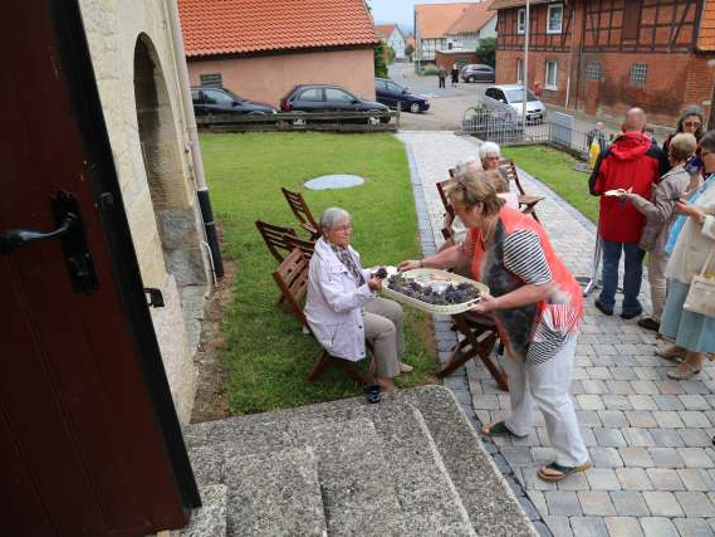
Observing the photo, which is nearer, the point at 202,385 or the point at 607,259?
the point at 202,385

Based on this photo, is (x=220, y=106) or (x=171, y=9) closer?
(x=171, y=9)

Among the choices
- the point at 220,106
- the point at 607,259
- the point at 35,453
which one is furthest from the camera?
the point at 220,106

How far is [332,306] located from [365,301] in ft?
0.77

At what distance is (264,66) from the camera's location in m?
20.9

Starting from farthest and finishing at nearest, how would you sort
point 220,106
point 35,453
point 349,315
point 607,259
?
1. point 220,106
2. point 607,259
3. point 349,315
4. point 35,453

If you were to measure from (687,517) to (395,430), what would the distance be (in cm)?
175

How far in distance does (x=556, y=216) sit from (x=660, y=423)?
215 inches

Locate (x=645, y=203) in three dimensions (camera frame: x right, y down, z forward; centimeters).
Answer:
(251, -57, 469)

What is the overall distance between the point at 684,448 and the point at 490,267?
6.38ft

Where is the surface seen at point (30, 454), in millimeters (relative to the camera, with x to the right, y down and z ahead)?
(-1197, 683, 2042)

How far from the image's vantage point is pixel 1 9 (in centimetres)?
160

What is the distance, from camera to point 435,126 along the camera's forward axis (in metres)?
20.6

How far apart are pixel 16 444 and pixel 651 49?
23845mm

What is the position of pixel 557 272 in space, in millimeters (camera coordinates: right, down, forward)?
(1095, 21, 2959)

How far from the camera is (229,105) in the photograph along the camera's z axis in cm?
1819

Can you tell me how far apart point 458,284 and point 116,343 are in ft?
7.17

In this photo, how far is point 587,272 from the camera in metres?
6.61

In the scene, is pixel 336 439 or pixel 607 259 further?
pixel 607 259

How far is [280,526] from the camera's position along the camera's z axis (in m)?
2.35

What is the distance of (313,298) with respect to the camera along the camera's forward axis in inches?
158

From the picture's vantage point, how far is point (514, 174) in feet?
26.9

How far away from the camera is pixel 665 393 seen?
4.18 meters
